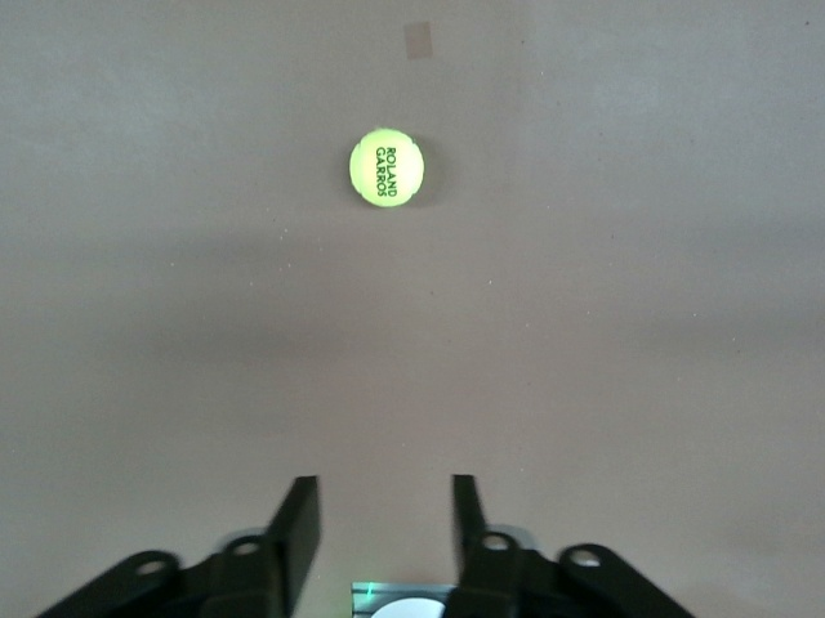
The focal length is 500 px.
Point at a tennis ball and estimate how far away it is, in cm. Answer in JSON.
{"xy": [384, 168], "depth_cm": 43.6}
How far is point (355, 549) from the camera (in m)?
0.647
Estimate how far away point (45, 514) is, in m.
0.643
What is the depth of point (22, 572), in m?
0.677
